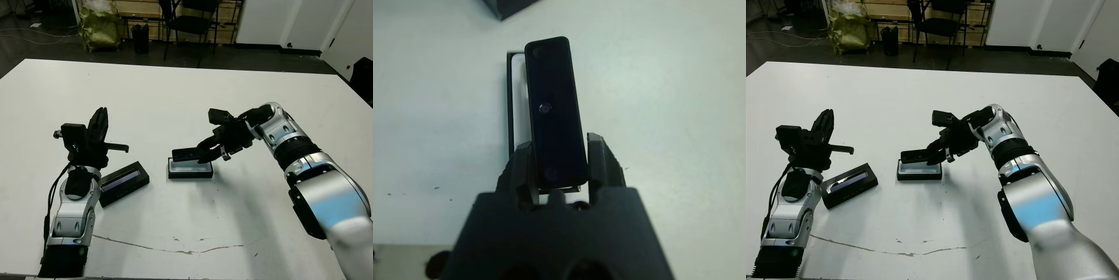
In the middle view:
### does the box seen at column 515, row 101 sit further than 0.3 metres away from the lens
no

